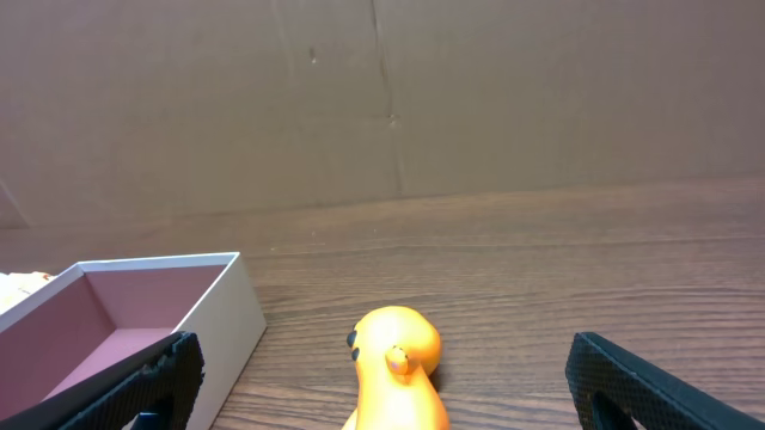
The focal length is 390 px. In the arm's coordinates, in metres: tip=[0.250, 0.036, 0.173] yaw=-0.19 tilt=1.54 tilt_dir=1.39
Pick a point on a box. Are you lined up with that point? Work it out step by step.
Box: at (115, 303)
Spot straight below the gripper: below the picture
Gap right in the picture ≈ -0.309 m
Gap up in the picture ≈ 0.250 m
Picture right, in the arm's axes = (cos(yaw), sin(yaw)) = (cos(-0.19), sin(-0.19)) = (0.982, -0.189)
Picture up, in the arm's axes = (-sin(yaw), cos(yaw)) = (0.189, 0.982)
Move = gap right * picture right + gap up * picture up = -0.309 * (0.982, -0.189) + 0.250 * (0.189, 0.982) = (-0.256, 0.304) m
New position = tip + move = (0.250, 0.036) + (-0.256, 0.304) = (-0.006, 0.340) m
Length of the move = sqrt((-0.256)^2 + 0.304^2) = 0.397 m
Lined up (within 0.02 m)? 0.397 >= 0.02, so no
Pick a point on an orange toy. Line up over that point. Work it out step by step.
Orange toy: at (395, 339)
Spot straight below the gripper: below the picture
Gap right in the picture ≈ -0.010 m
Gap up in the picture ≈ 0.139 m
Picture right, in the arm's axes = (cos(yaw), sin(yaw)) = (cos(-0.19), sin(-0.19)) = (0.982, -0.189)
Picture up, in the arm's axes = (-sin(yaw), cos(yaw)) = (0.189, 0.982)
Move = gap right * picture right + gap up * picture up = -0.010 * (0.982, -0.189) + 0.139 * (0.189, 0.982) = (0.016, 0.138) m
New position = tip + move = (0.250, 0.036) + (0.016, 0.138) = (0.266, 0.174) m
Length of the move = sqrt(0.016^2 + 0.138^2) = 0.139 m
Lined up to begin with (within 0.02 m)? 0.139 >= 0.02, so no
